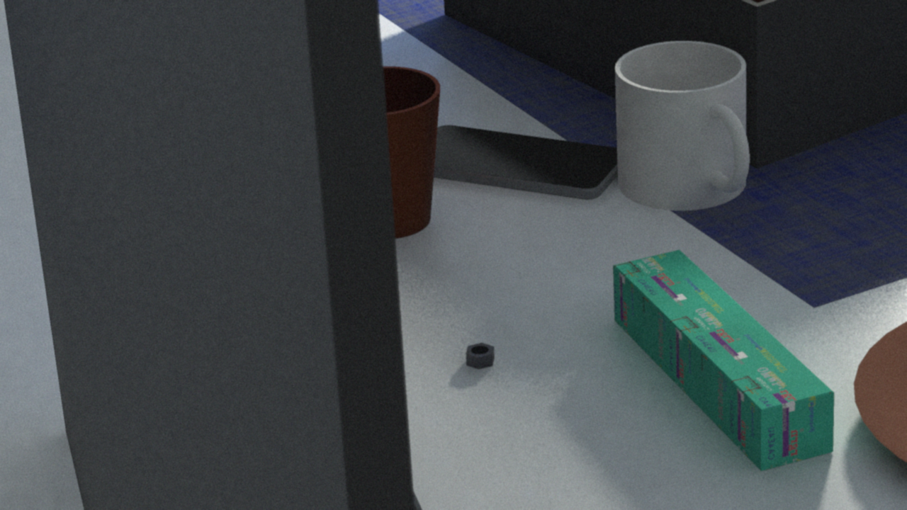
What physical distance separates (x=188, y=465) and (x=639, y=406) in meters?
0.310

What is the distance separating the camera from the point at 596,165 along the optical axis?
5.748 ft

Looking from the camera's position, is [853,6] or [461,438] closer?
[461,438]

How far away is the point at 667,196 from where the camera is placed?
1.699 metres

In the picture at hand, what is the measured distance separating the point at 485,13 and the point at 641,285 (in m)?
0.509

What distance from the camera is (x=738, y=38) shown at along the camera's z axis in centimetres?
172.6

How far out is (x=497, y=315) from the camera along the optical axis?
5.203ft

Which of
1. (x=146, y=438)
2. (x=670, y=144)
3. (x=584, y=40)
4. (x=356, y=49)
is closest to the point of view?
(x=356, y=49)

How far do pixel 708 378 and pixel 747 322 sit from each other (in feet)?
0.161

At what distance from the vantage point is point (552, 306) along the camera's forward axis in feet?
5.225

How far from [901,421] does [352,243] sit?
2.533 ft

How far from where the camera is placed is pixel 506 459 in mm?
1435

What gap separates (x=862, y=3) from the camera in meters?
1.755

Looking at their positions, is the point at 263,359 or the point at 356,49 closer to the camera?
the point at 356,49

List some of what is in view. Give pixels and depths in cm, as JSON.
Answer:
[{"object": "nut", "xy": [480, 355], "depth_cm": 152.4}, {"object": "box", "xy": [724, 360], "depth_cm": 144.1}]

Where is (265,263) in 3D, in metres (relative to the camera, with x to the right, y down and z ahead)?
(-0.063, 0.003, 0.849)

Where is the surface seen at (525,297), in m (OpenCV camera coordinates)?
(0.045, 0.027, 1.605)

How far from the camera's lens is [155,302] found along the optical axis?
1.323m
